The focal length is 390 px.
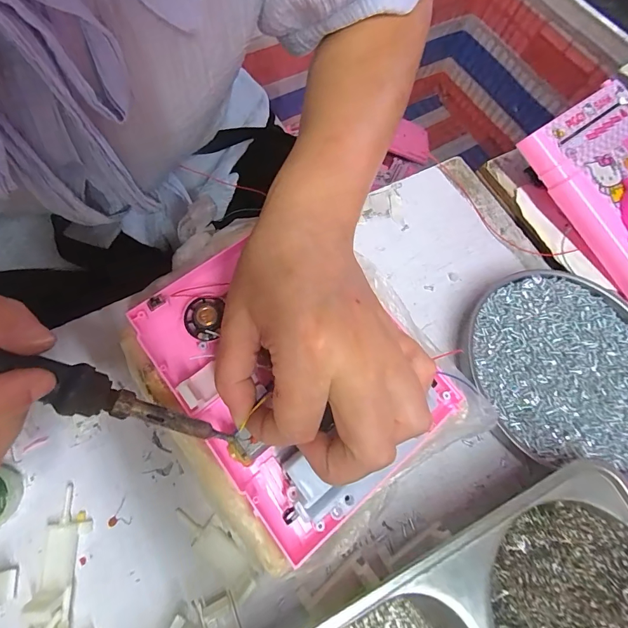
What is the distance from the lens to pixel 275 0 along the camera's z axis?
0.696ft

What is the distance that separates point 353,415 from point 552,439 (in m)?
0.172

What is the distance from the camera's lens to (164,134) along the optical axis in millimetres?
233

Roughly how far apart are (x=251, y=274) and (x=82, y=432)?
161 mm

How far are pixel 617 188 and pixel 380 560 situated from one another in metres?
0.306

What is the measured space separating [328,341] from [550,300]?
21.5 centimetres

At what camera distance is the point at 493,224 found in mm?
338

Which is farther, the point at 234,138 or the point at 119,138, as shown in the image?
the point at 234,138

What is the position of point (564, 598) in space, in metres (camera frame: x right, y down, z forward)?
(0.119, 0.135, 0.222)

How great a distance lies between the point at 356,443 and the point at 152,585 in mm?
161

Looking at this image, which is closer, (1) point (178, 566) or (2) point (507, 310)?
(1) point (178, 566)

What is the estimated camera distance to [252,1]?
0.212 m

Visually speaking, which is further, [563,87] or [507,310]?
[563,87]

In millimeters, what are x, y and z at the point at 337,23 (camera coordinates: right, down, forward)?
(16, -203, 249)

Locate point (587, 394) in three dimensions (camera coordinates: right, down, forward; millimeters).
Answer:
(181, 50, 290)

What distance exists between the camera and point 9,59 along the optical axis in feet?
0.525

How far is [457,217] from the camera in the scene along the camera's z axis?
336 mm

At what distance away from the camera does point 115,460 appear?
0.245 m

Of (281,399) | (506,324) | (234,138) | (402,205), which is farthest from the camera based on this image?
(234,138)

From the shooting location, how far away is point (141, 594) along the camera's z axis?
0.757 ft

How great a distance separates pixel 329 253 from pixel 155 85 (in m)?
0.141

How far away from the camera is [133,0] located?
160 millimetres

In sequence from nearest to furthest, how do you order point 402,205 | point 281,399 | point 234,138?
point 281,399
point 402,205
point 234,138
